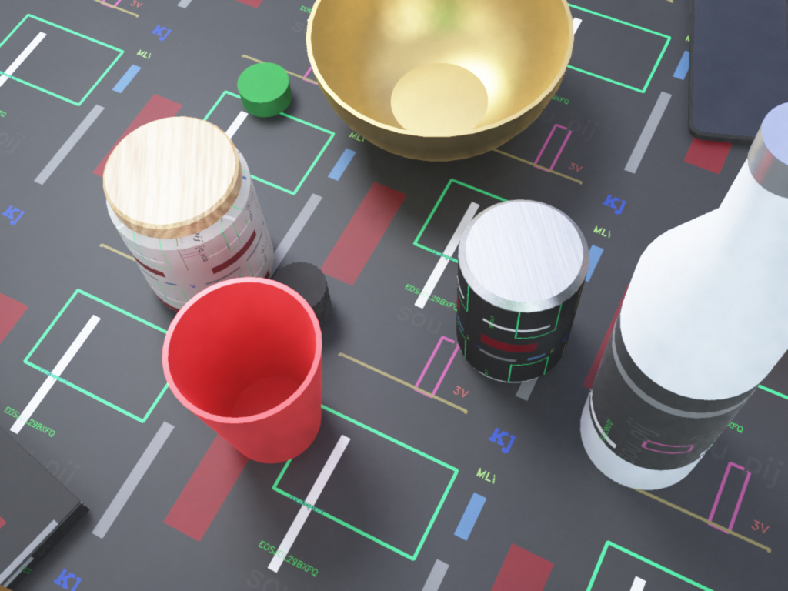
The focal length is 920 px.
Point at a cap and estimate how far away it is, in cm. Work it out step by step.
Pixel: (265, 89)
Edge pixels: (258, 63), (270, 116)
Size in the image = √((270 − 258)² + (116 − 63)²) = 54 px
True size ≈ 4.4 cm
Distance = focal length × true size ÷ size in the image = 920 × 4.4 ÷ 54 = 75.0 cm
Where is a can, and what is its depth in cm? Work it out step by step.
Pixel: (519, 288)
Edge pixels: (457, 289), (580, 293)
Size in the image = √((580 − 457)² + (293 − 289)²) = 123 px
True size ≈ 7.1 cm
Distance = focal length × true size ÷ size in the image = 920 × 7.1 ÷ 123 = 53.1 cm
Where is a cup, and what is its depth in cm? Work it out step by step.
Pixel: (249, 366)
Edge pixels: (242, 278), (242, 452)
Size in the image = 452 − 278 = 174 px
True size ≈ 10.7 cm
Distance = focal length × true size ÷ size in the image = 920 × 10.7 ÷ 174 = 56.6 cm
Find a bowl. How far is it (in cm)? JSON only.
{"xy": [439, 69], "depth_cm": 72.5}
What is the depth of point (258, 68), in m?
0.716
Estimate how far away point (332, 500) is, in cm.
57.2
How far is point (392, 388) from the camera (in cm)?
60.5
